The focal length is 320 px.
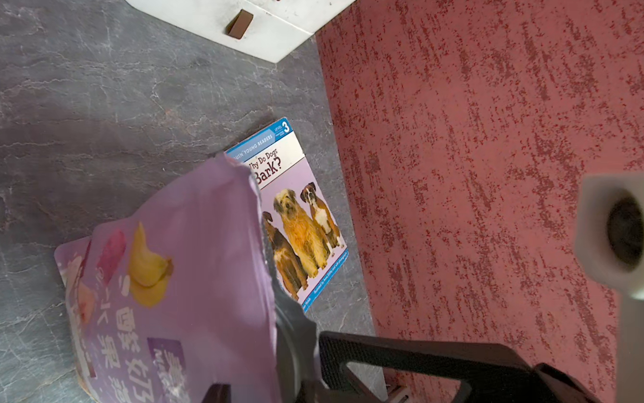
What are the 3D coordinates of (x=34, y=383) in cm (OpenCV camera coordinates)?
(-20.6, 12.2, 19.6)

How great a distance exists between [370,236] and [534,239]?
0.25 meters

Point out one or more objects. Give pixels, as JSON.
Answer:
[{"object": "purple pouch", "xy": [188, 307]}]

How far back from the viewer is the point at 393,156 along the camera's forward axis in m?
0.65

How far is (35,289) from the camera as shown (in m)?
0.21

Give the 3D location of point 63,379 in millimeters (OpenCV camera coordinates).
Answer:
(-194, 126, 210)

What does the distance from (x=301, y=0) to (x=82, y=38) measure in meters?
0.26

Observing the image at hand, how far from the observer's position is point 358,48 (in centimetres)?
69.5

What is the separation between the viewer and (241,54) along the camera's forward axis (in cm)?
47.4

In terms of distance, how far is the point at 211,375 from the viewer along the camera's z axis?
101 mm

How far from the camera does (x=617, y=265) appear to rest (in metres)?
0.12

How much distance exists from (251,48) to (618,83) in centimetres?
47.8

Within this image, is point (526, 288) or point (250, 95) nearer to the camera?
point (250, 95)

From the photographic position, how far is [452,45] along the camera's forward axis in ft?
1.97

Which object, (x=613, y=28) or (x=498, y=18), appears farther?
(x=498, y=18)

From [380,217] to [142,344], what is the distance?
562 millimetres

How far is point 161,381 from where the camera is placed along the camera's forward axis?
0.12m

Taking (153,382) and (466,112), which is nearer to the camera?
(153,382)
